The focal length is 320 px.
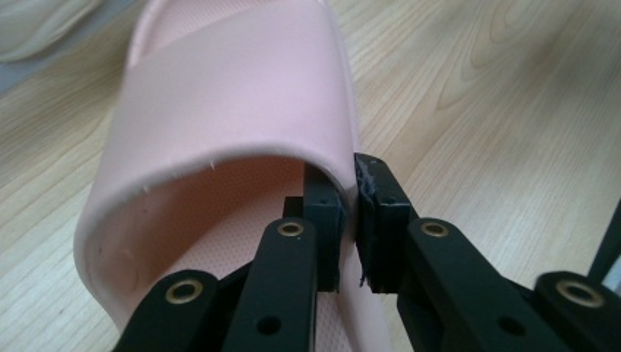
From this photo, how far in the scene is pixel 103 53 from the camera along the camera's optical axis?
0.554 feet

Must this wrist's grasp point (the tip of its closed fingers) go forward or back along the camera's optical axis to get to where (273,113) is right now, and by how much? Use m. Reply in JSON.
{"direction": "back", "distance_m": 0.018}

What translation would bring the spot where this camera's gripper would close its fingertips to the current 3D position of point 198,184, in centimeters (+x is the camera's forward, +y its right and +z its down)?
(4.3, -6.4, 0.2)

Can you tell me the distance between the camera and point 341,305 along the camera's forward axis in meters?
0.109

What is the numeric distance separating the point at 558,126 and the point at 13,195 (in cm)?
31.1

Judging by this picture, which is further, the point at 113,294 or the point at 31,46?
the point at 31,46

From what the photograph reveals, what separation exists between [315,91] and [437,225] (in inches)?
2.29

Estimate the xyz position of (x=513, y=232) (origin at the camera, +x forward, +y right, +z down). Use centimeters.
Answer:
(18.4, 11.8, 3.3)

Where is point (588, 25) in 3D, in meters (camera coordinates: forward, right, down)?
(0.245, 0.215, -0.117)

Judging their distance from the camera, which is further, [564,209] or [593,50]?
[593,50]

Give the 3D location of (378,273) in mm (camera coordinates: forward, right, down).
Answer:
(85, 18, 26)

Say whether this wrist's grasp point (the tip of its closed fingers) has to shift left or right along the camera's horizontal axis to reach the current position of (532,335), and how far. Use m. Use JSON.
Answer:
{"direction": "right", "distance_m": 0.022}

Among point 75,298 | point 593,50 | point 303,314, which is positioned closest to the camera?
point 303,314

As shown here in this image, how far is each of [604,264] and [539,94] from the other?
11.4 centimetres

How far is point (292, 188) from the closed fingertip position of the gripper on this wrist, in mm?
55

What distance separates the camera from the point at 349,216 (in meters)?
0.095

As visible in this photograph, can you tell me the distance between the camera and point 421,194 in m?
0.179

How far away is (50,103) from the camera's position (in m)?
0.157

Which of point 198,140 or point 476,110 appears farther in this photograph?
point 476,110

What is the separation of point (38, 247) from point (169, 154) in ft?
0.334

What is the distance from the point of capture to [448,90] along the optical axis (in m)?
0.203

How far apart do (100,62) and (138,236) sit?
0.104 meters

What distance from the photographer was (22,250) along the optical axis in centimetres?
13.7

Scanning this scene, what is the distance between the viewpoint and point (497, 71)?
216 millimetres

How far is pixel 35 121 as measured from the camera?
0.153m

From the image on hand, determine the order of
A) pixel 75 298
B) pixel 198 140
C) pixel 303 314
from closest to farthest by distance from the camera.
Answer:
pixel 303 314, pixel 198 140, pixel 75 298

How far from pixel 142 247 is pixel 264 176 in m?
0.063
